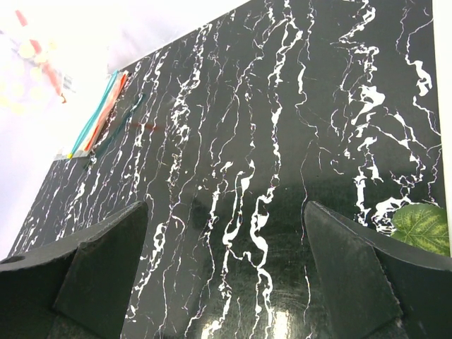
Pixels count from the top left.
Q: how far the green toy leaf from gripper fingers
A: 18.8 cm.
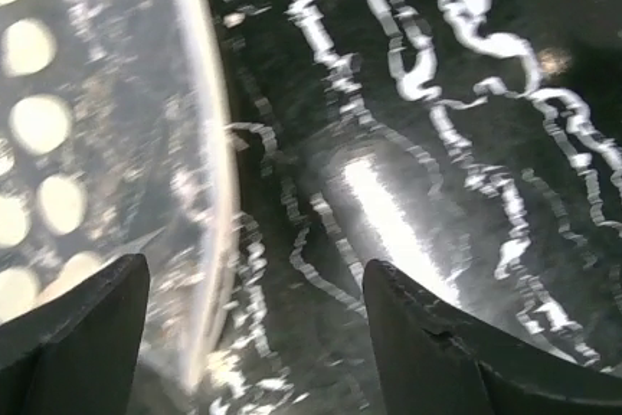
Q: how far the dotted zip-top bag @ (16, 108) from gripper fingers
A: 20.6 cm.
